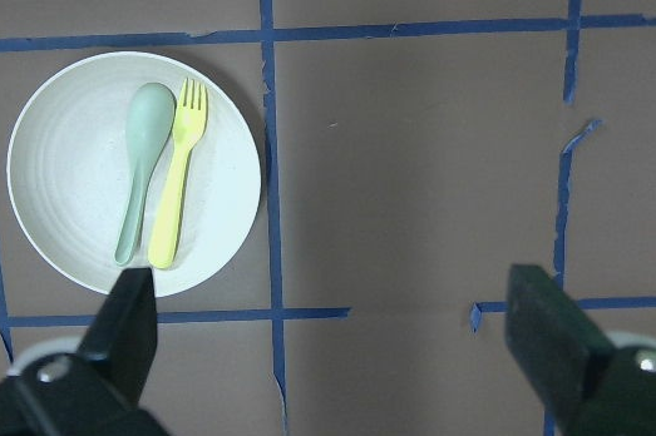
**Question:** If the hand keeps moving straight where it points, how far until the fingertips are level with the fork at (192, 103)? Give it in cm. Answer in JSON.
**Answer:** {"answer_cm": 30.6}

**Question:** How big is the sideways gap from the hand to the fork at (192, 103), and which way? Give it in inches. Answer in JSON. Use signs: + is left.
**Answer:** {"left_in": 3.7}

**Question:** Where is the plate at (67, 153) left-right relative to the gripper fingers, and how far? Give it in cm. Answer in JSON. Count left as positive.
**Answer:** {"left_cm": 19.9}

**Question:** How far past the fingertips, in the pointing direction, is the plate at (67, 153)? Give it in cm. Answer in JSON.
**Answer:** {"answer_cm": 31.4}

